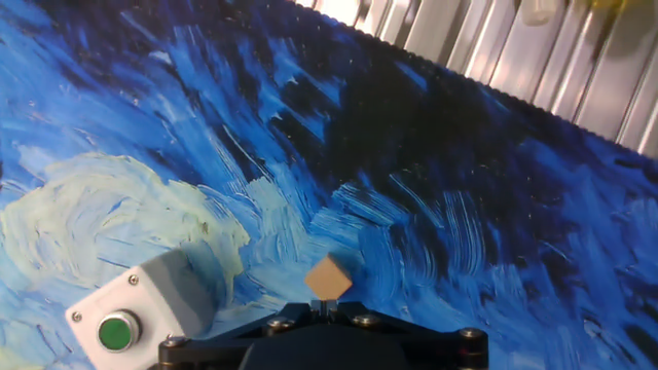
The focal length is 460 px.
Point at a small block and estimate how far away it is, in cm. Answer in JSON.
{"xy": [327, 281], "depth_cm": 38.3}
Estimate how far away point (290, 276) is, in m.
0.412
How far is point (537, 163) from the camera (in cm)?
39.9
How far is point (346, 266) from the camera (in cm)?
40.8
